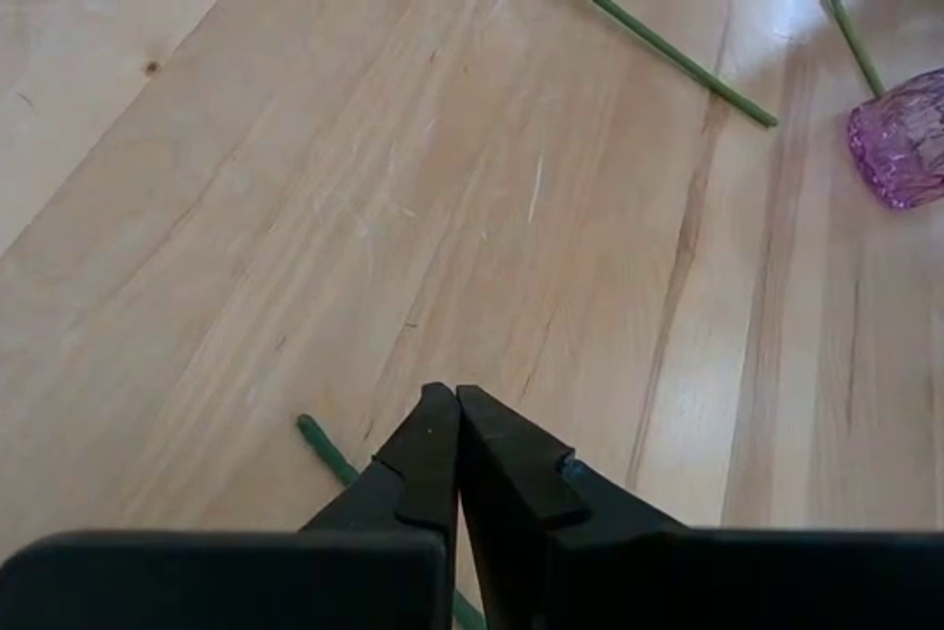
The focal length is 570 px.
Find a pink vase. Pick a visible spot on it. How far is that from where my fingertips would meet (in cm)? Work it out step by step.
Where the fingertips would meet: pixel (452, 421), depth ≈ 11.0 cm
Pink vase: pixel (902, 125), depth ≈ 30.7 cm
Forward = object depth − fingertip depth = 30.7 − 11.0 = 19.7 cm
Right of the fingertips ≈ 26.5 cm
Down from the fingertips ≈ -12.7 cm
Total distance = √(forward² + right² + down²) = √(19.7² + 26.5² + (-12.7)²) = 35.4 cm
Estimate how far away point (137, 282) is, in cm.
13.9
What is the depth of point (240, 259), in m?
0.15
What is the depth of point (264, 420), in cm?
14.4
